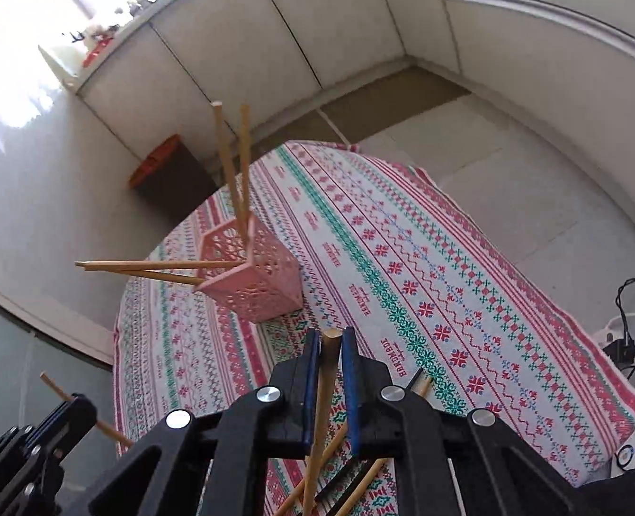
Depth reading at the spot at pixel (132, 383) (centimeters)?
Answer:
roughly 39 cm
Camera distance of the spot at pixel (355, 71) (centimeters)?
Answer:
roughly 103 cm
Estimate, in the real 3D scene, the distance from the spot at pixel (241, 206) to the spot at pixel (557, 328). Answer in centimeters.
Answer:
roughly 32 cm
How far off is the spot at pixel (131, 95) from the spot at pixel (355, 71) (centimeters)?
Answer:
roughly 91 cm
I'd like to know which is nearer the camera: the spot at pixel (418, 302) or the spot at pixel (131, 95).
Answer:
the spot at pixel (418, 302)
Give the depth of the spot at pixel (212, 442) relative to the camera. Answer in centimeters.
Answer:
roughly 6 cm
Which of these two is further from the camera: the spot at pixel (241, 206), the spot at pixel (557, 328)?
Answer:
the spot at pixel (241, 206)
